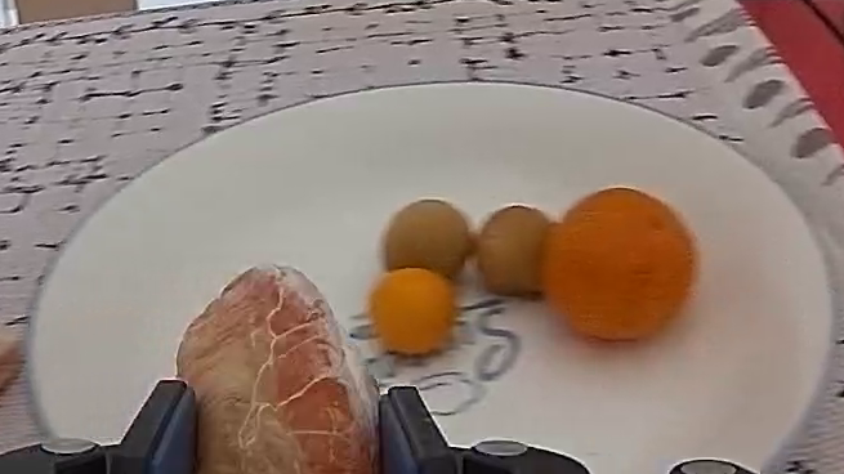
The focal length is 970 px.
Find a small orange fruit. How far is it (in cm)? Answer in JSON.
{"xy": [620, 256], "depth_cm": 23.7}
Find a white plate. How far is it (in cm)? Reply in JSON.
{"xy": [304, 187], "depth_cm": 31.5}
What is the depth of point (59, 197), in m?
0.370
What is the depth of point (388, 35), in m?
0.466
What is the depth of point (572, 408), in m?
0.234
